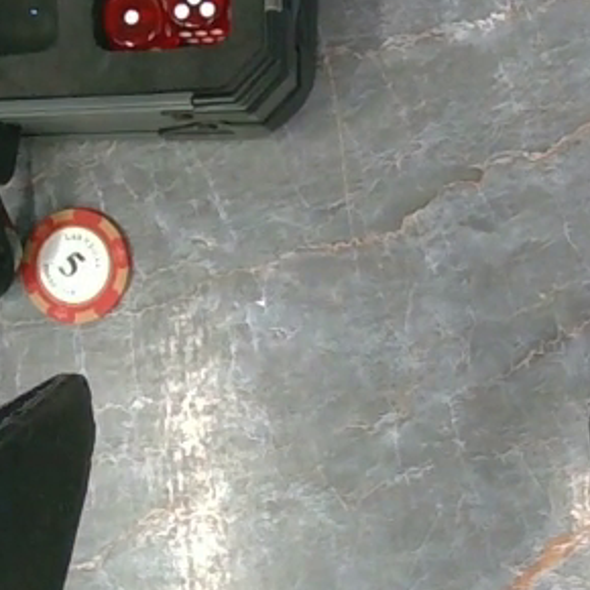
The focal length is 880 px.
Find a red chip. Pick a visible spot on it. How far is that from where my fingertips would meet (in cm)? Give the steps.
Where the fingertips would meet: at (340, 391), depth ≈ 15.0 cm
Red chip: at (76, 269), depth ≈ 30.3 cm
Ahead = object depth − fingertip depth = 30.3 − 15.0 = 15.3 cm
Right of the fingertips ≈ -9.3 cm
Down from the fingertips ≈ -2.4 cm
Total distance = √(ahead² + right² + down²) = √(15.3² + (-9.3)² + (-2.4)²) = 18.1 cm
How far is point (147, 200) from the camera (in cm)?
30.2
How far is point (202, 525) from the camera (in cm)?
29.7
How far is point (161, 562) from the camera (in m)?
0.30
